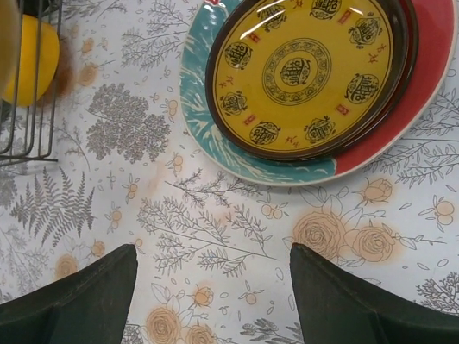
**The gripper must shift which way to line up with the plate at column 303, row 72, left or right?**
right

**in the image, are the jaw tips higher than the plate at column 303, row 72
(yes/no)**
no

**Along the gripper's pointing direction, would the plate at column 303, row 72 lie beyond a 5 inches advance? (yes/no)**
yes

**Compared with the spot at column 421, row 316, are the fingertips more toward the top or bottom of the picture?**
top

